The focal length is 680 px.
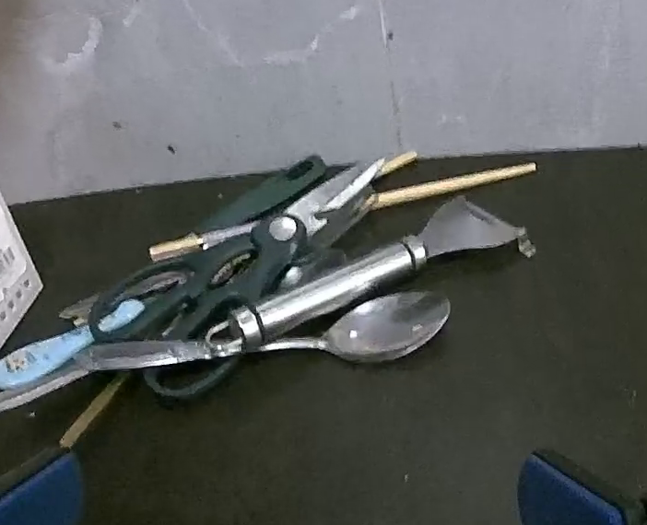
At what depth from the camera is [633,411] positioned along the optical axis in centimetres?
25.5

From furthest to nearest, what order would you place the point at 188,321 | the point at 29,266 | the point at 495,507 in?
the point at 29,266 → the point at 188,321 → the point at 495,507

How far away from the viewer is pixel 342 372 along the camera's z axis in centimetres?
30.1

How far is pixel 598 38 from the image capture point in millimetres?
372

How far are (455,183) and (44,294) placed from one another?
25.8cm

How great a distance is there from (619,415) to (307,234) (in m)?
0.187

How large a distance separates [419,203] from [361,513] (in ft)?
0.676

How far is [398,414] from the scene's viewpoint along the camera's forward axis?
27.7cm

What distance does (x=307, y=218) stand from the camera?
37.3 cm

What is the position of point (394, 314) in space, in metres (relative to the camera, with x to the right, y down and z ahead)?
(0.033, 0.024, 0.316)

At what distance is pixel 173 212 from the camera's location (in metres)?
0.437

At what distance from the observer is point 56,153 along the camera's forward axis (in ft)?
1.534

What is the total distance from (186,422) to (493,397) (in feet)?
0.439

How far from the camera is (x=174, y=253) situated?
385 mm

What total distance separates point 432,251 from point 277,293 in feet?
0.275

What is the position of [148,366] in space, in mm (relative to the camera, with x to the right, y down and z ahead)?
(-80, 47, 302)

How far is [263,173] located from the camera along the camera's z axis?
460 mm

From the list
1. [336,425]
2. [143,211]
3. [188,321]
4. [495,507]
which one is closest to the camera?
[495,507]

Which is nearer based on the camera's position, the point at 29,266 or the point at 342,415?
the point at 342,415

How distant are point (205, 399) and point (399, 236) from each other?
0.469 ft

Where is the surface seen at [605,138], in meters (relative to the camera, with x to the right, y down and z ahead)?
(0.183, -0.081, 0.412)

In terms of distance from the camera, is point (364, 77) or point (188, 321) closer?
point (188, 321)

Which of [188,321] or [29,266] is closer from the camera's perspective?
[188,321]
